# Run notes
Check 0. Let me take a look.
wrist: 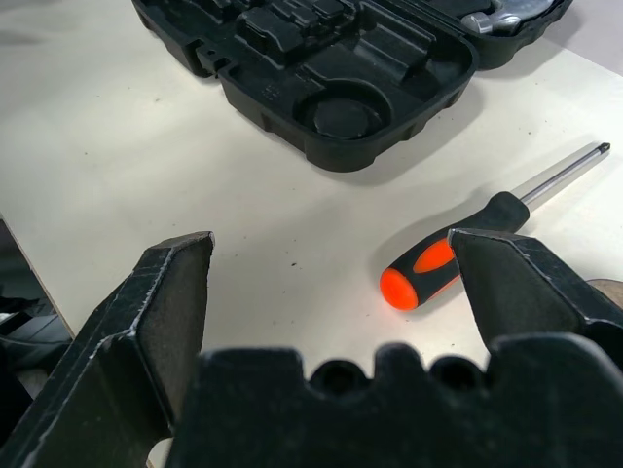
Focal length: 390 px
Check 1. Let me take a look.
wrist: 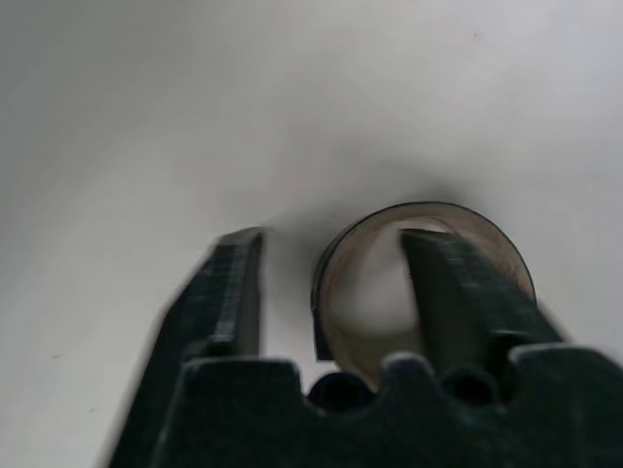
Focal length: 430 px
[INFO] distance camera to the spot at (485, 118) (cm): 11.5
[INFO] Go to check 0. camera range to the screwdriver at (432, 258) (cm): 17.5
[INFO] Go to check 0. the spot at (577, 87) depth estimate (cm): 26.9
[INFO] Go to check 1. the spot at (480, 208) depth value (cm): 11.4
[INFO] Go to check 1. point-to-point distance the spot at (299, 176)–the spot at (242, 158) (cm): 1.5
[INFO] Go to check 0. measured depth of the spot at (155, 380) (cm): 6.0
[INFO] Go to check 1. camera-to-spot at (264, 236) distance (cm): 11.1
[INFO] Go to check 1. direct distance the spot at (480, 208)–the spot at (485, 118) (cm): 2.4
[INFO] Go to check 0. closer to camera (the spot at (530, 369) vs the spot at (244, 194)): spot at (530, 369)
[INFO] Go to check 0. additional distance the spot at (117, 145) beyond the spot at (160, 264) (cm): 16.5
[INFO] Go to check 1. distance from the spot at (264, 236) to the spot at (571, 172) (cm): 8.4
